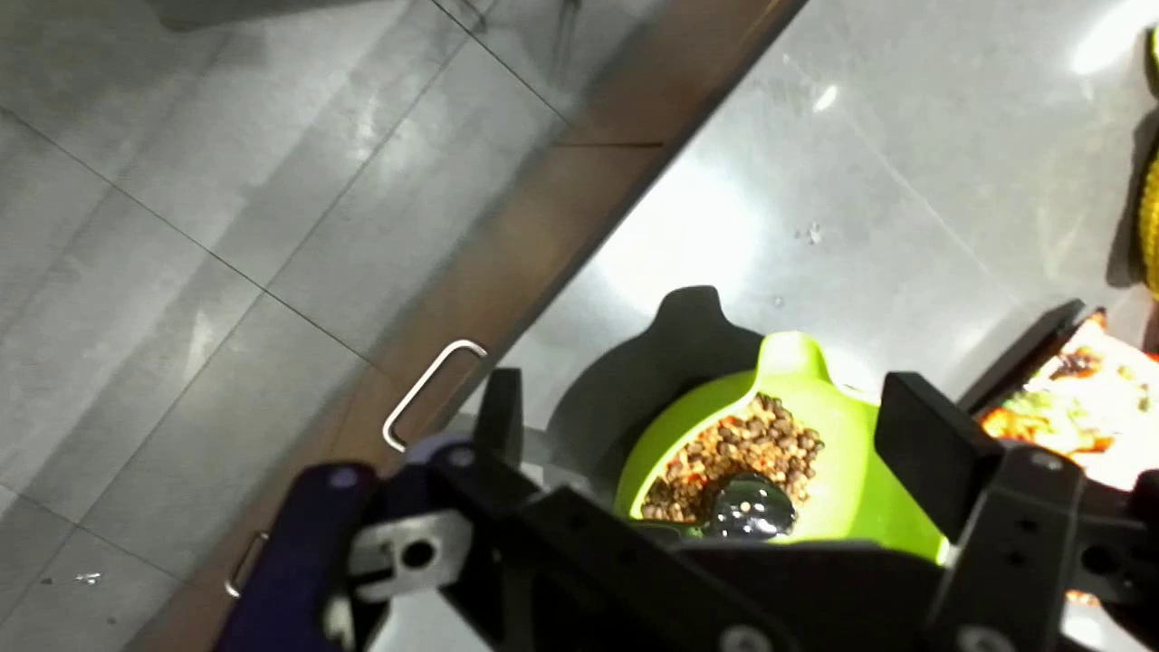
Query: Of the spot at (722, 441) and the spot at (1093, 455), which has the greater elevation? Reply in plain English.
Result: It's the spot at (1093, 455).
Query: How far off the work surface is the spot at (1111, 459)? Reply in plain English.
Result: It's 6 cm up.
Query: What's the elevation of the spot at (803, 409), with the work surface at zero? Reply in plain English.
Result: It's 2 cm up.
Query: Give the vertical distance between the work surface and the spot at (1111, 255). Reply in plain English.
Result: Its height is 0 cm.
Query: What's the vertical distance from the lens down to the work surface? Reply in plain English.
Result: The camera is at 37 cm.
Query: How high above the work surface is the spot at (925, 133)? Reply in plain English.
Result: Its height is 0 cm.
